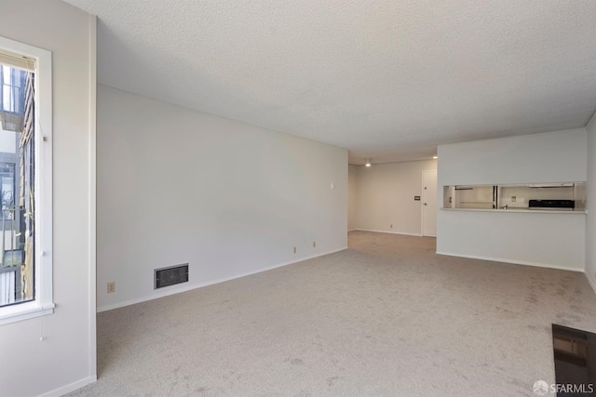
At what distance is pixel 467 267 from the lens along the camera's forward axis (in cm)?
479

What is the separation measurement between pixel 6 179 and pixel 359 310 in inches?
122

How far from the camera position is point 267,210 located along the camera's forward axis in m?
4.67

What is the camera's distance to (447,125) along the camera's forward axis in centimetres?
436

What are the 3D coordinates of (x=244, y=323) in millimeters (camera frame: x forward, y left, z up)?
(2699, 533, -1243)

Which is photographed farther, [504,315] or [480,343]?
[504,315]

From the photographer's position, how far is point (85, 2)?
1.70 meters

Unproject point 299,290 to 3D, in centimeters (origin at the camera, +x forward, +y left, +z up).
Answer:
(362, -2, -123)

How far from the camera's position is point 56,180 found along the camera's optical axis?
1.70 metres

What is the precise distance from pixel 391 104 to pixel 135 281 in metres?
3.77

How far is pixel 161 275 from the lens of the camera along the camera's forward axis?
11.1 feet

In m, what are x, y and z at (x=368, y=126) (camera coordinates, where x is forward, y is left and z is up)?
(4.48, -1.16, 1.18)

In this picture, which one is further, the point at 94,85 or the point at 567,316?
the point at 567,316

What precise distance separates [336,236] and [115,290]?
4.35m

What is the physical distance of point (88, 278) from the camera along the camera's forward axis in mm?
1824

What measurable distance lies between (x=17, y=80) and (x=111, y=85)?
140cm

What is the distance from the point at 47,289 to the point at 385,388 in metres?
2.23

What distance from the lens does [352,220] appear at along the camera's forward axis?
949 cm

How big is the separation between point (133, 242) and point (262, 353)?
2.04 metres

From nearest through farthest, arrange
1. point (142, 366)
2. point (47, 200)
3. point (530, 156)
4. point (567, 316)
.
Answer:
1. point (47, 200)
2. point (142, 366)
3. point (567, 316)
4. point (530, 156)

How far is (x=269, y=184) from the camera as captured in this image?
4.69m

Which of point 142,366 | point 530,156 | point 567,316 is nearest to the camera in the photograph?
point 142,366

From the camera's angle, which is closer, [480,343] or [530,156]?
[480,343]
